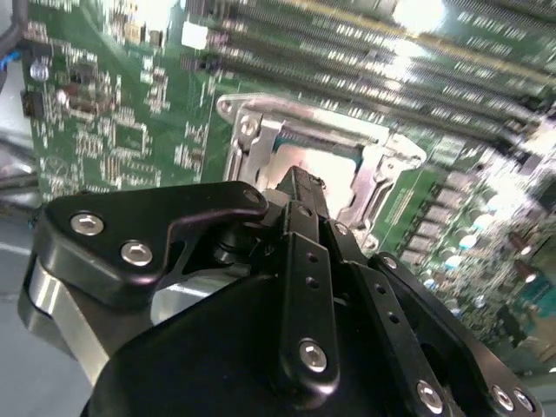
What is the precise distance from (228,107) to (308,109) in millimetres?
38

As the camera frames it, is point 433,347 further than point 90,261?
Yes

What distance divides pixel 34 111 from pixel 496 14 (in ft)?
0.687

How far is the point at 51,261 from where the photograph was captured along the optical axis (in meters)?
0.067

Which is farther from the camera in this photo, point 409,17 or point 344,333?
point 409,17

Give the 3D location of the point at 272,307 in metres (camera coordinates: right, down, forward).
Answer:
(-0.001, 0.023, 0.078)

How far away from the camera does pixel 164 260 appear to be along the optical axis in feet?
0.237

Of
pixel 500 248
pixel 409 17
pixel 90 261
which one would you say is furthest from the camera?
pixel 500 248

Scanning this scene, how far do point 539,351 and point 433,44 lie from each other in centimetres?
18.8

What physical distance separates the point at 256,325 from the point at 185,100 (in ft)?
0.405

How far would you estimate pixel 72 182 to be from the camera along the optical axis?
19.2cm

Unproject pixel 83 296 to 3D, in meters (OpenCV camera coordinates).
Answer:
(-0.038, 0.018, 0.067)

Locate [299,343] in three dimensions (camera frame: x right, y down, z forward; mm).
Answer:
(4, 25, 64)

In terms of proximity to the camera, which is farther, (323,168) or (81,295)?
(323,168)

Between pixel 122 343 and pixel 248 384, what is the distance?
0.079 feet

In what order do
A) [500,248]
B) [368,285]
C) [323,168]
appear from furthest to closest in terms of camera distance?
[500,248] > [323,168] > [368,285]

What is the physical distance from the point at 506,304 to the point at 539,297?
0.019 m

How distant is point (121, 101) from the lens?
0.541 feet

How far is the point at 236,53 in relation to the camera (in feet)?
0.483

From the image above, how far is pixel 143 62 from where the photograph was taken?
0.154 m

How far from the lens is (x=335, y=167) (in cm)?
16.7

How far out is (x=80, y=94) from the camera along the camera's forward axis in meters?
0.155

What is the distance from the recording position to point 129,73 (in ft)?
0.517
